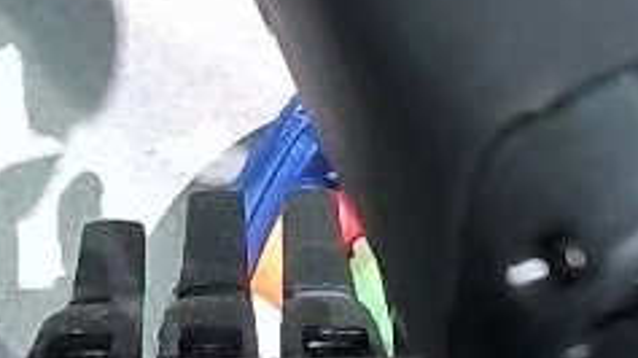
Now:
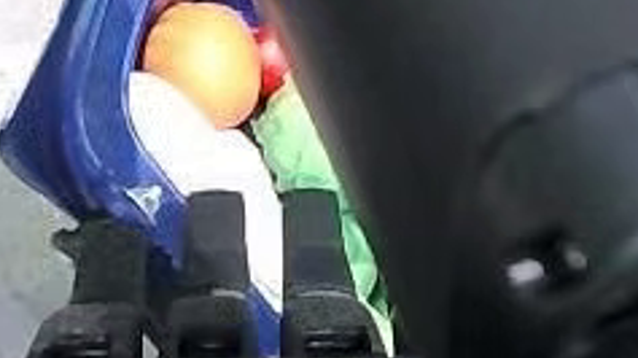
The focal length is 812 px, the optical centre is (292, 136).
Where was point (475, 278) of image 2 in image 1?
on the gripper
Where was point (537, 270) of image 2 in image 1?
on the gripper
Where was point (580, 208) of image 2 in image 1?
on the gripper
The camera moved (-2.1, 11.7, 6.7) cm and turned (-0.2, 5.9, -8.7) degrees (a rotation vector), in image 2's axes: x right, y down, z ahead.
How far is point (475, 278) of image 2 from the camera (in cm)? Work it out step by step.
In image 1: it moves with the camera, so can't triangulate
Depth ≈ 5.5 cm
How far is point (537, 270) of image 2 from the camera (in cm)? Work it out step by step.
In image 1: it moves with the camera, so can't triangulate
Depth ≈ 5.3 cm
